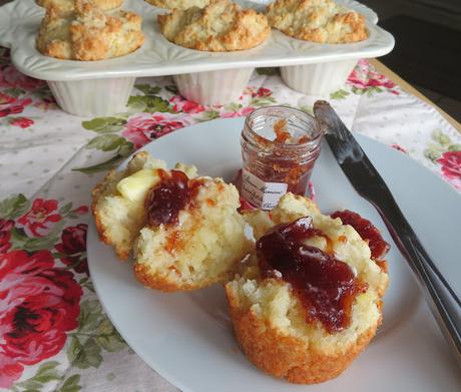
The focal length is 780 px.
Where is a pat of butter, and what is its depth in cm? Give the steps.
Location: (137, 184)
Edges: (121, 194), (156, 172)
Size in the image = √((156 − 121)² + (194 − 172)²) = 41 px
Actual size ≈ 2.0 cm
Distance = focal length × actual size ÷ size in the image = 780 × 2.0 ÷ 41 = 38.0 cm
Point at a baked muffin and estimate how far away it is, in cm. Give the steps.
Location: (306, 294)
Edges: (304, 198), (306, 382)
Size in the image = √((306 − 304)² + (382 − 198)²) = 184 px
Actual size ≈ 8.0 cm
Distance = focal length × actual size ÷ size in the image = 780 × 8.0 ÷ 184 = 33.9 cm
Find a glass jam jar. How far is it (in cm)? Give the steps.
Location: (278, 154)
Edges: (259, 208), (293, 108)
Size in the image = √((293 − 259)² + (208 − 108)²) = 106 px
Actual size ≈ 5.9 cm
Distance = focal length × actual size ÷ size in the image = 780 × 5.9 ÷ 106 = 43.4 cm
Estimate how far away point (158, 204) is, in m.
0.367
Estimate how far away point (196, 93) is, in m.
0.546
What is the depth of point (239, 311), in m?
0.339
